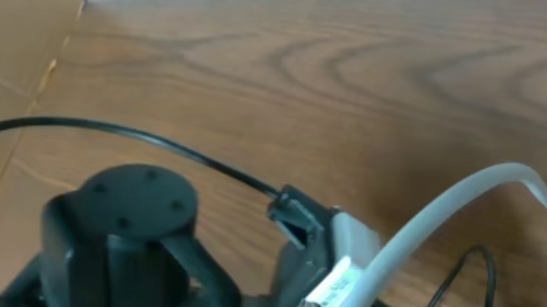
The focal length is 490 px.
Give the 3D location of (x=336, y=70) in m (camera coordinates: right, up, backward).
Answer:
(0.074, 0.098, -0.583)

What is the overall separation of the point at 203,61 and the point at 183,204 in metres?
0.50

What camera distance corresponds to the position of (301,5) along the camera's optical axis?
2.141 feet

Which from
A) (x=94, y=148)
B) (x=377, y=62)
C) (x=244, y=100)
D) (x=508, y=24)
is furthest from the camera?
(x=94, y=148)

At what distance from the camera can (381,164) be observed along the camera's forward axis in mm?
506

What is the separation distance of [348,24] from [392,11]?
0.06m

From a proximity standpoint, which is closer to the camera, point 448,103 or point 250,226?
point 448,103

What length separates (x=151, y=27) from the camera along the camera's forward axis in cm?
81.8

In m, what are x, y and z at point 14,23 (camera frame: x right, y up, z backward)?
(-0.462, 0.231, -0.882)

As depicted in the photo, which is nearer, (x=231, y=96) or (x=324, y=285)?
(x=324, y=285)

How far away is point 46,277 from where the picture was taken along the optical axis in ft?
0.74

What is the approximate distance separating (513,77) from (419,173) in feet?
0.41

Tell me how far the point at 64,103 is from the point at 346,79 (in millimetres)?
551

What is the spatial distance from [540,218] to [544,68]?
0.471 ft

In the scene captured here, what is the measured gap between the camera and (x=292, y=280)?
24.7 cm

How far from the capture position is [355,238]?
241 mm

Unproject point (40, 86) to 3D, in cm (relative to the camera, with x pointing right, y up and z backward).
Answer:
(-44.3, 12.6, -93.7)

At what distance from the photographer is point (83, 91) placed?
2.817 ft

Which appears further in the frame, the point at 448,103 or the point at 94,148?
the point at 94,148

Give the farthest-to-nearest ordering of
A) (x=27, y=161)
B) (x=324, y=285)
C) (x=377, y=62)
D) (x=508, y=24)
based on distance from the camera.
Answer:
(x=27, y=161) → (x=377, y=62) → (x=508, y=24) → (x=324, y=285)

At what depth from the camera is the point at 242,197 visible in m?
0.59

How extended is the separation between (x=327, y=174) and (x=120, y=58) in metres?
0.47

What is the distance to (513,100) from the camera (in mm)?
459
